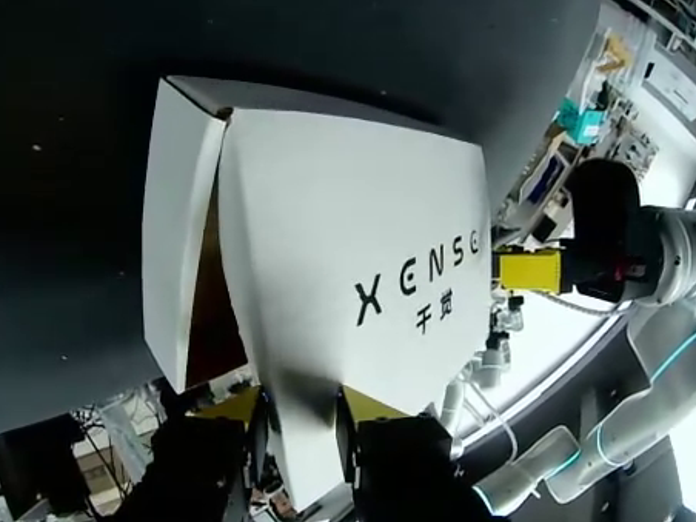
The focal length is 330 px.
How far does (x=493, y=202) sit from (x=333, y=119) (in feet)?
1.810

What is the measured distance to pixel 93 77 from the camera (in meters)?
0.062

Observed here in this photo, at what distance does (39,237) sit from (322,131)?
107 millimetres

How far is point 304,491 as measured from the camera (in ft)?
0.403

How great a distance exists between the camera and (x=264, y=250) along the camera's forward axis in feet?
0.280

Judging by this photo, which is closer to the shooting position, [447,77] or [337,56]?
[337,56]

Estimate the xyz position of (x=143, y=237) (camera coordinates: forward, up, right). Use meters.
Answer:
(0.108, 0.010, -0.079)

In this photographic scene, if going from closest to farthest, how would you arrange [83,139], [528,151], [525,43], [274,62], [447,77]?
1. [83,139]
2. [274,62]
3. [447,77]
4. [525,43]
5. [528,151]

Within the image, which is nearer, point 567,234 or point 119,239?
point 119,239

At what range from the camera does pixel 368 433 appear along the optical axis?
77 millimetres

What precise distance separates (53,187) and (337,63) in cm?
12.5

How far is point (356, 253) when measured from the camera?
0.116 metres

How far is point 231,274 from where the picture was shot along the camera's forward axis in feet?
0.289

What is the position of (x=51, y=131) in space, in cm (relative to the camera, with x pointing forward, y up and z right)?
(6.1, 4.1, -8.7)

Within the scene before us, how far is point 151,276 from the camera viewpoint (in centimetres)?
11.0

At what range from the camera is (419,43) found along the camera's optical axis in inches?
5.93

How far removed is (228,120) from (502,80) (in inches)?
11.53

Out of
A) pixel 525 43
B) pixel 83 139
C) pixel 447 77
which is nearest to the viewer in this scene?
pixel 83 139

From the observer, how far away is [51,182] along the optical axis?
71 millimetres

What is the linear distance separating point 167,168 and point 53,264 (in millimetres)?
65

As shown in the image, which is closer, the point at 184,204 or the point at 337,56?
the point at 184,204

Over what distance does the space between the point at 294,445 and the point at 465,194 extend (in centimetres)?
16.7

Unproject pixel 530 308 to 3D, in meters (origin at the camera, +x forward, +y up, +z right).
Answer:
(4.037, -0.637, 2.590)
